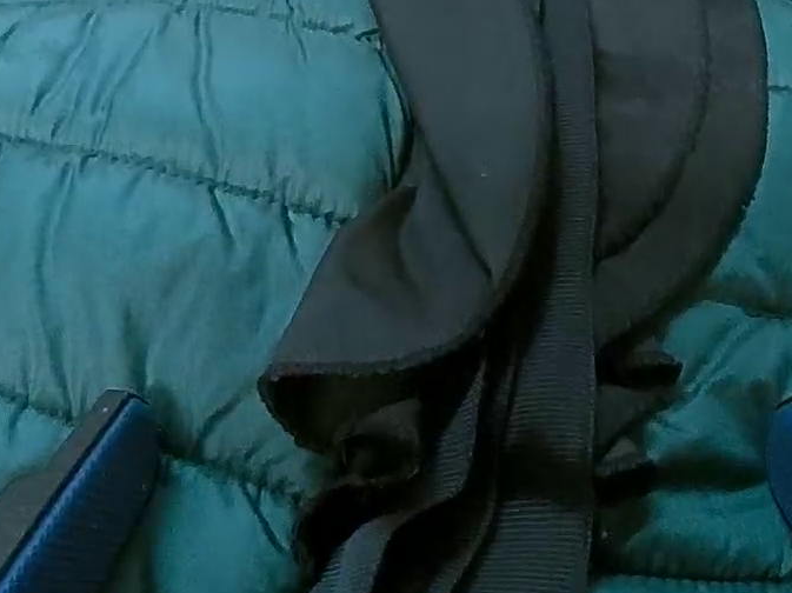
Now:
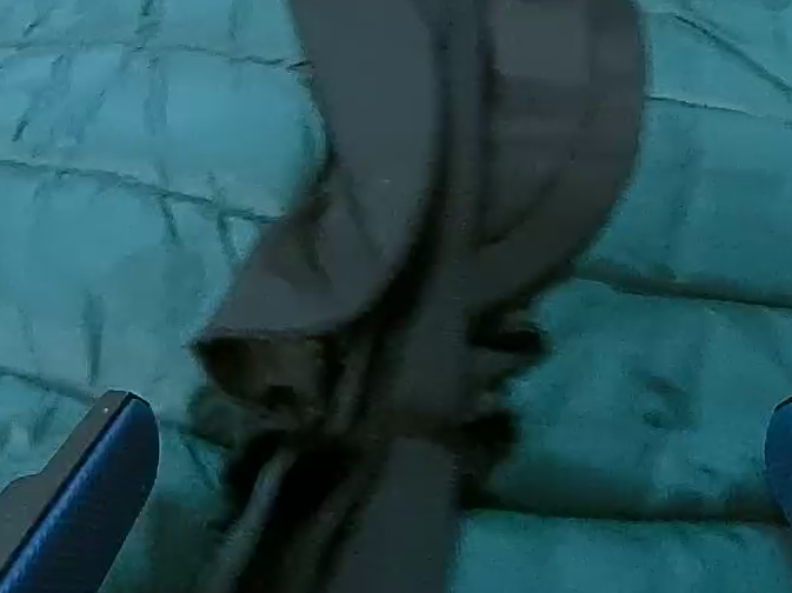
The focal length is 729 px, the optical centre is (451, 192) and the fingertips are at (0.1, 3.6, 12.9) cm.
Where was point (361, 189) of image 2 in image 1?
[455, 183]
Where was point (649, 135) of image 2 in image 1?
[771, 129]
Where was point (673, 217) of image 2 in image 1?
out of view
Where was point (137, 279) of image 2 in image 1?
[182, 289]
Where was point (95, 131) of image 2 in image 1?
[129, 104]
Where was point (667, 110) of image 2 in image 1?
[786, 99]
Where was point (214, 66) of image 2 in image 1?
[269, 32]
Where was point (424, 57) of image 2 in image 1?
[517, 27]
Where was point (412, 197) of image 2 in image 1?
[518, 194]
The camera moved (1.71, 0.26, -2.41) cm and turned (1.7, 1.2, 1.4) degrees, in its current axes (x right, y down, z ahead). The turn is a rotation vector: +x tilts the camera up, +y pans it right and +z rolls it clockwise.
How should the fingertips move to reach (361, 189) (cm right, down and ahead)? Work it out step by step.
Same point in image 1: (455, 183)
Lens distortion: small
With the camera's turn undone = (455, 183) rotated by (-1.7, -1.2, -1.4) degrees = (440, 205)
Disparity in x = 440 - 361 = 79 px
Pixels from centre = 440 - 451 = -11 px
Depth = (focal length × move right - pixels from centre × move ahead) / disparity = (729 × 1.71 - (-11) × (-2.41)) / 79 = (1246.59 - 26.51) / 79 = 1220.08 / 79 = 15.4 cm
Right of the camera = (x - centre x) × depth / focal length = (361 - 451) × 15.4 / 729 = -1.9 cm
Down from the camera = (y - centre y) × depth / focal length = (189 - 192) × 15.4 / 729 = -0.1 cm
From the fingertips = (right, down, depth) - fingertips = (-1.9, -0.1, 15.4) - (0.1, 3.6, 12.9) = (-2.0, -3.7, 2.5) cm
Between the fingers? no
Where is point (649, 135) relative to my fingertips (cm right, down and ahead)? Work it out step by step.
Same point in image 1: (771, 129)
Lens distortion: too large to triangulate
Estimated depth ≈ 16.9 cm
Right of the camera = (x - centre x) × depth / focal length = (649 - 451) × 16.9 / 729 = 4.6 cm
Down from the camera = (y - centre y) × depth / focal length = (135 - 192) × 16.9 / 729 = -1.3 cm
From the fingertips = (right, down, depth) - fingertips = (4.6, -1.3, 16.9) - (0.1, 3.6, 12.9) = (4.5, -4.9, 4.0) cm
Between the fingers? no
